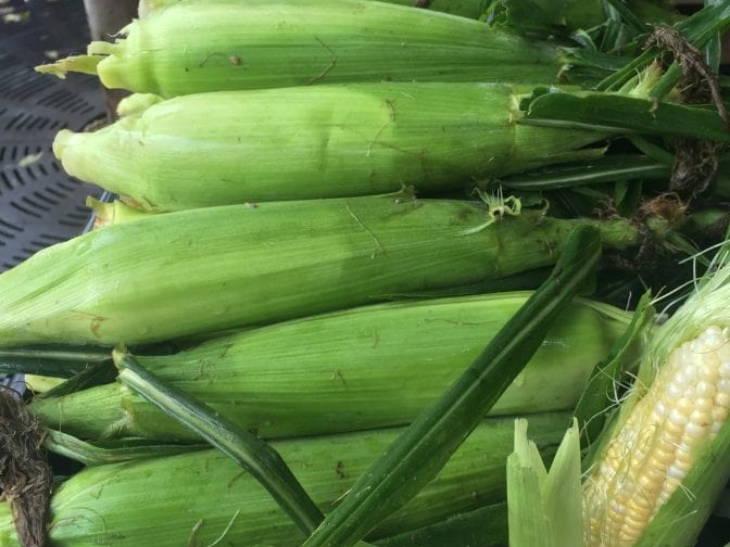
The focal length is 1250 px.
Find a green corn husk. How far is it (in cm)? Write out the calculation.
Location: (345, 372)
Opposite edges: (35, 412), (627, 323)
Apparent size = √((627 - 35)² + (412 - 323)²) = 599 px
Physical size ≈ 23.3 cm
Depth = focal length × physical size / apparent size = 1250 × 23.3 / 599 = 48.6 cm
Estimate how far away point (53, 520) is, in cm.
46.8
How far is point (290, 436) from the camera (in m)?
0.494
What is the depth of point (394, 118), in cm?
51.8
